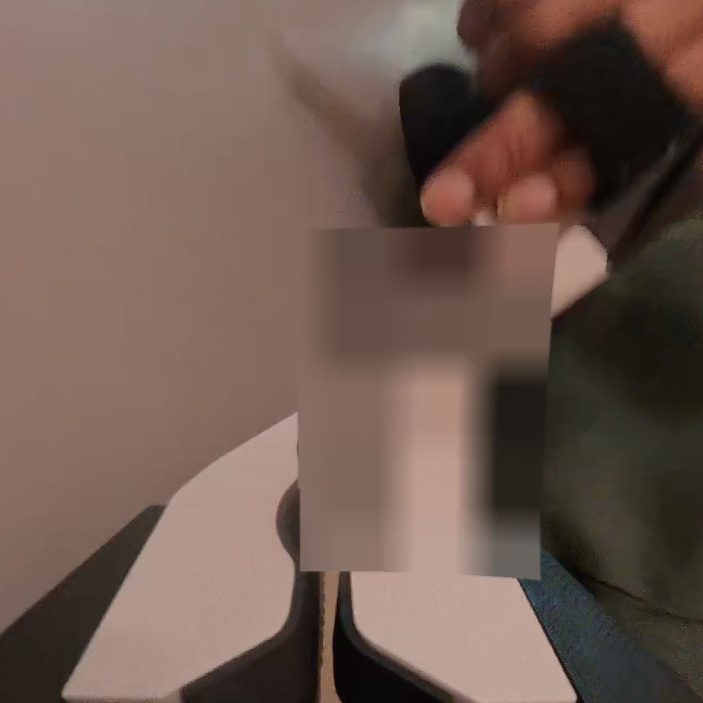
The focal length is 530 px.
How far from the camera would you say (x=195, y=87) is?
16.9 cm

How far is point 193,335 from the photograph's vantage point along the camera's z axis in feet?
0.460

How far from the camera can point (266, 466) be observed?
0.101m

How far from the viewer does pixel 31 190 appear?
0.379ft

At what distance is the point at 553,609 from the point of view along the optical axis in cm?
7.1

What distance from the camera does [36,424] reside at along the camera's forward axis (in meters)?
0.100

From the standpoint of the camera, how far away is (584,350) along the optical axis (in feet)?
0.933

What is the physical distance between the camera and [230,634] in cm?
6.4

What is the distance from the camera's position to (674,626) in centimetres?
20.5
